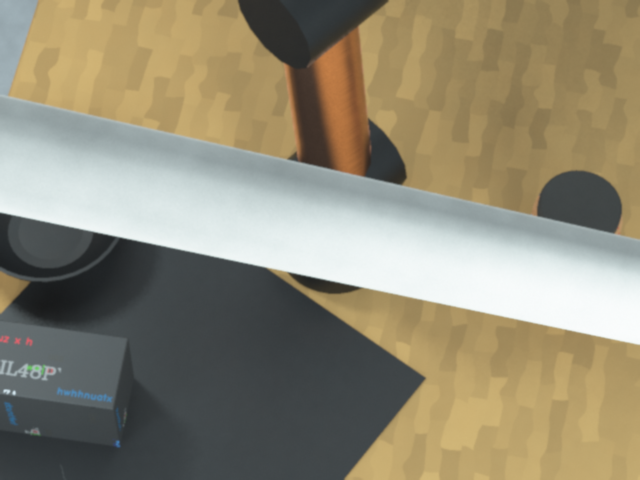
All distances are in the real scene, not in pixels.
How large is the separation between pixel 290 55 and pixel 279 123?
0.341 m

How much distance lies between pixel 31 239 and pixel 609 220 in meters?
0.480

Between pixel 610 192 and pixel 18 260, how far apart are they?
19.28 inches

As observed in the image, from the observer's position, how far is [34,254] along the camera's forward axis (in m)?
1.679

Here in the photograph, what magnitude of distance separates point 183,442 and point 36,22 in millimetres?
428

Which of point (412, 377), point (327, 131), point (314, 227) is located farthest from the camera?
point (412, 377)

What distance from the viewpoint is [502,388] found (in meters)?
1.635

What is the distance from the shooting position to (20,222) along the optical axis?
66.65 inches

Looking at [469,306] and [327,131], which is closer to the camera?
[469,306]

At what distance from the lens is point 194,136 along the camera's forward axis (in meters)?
1.742

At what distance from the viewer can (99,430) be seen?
5.176 feet

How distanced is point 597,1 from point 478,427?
0.435m

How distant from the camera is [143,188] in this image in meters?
0.842

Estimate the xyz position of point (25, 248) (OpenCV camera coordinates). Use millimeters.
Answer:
(-246, 7, 1681)

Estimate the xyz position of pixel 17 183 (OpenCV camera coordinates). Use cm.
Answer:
(-12.4, -2.3, 82.7)

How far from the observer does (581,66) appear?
1785 mm

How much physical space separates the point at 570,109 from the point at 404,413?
1.074 ft

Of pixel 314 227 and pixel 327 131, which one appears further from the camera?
pixel 327 131

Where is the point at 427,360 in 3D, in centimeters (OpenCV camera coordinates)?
(8.8, 9.8, 164.5)

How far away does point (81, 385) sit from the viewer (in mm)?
1545

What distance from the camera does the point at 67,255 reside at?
5.508ft

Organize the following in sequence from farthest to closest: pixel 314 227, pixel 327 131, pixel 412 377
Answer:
1. pixel 412 377
2. pixel 327 131
3. pixel 314 227

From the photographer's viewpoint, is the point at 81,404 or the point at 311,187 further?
the point at 81,404
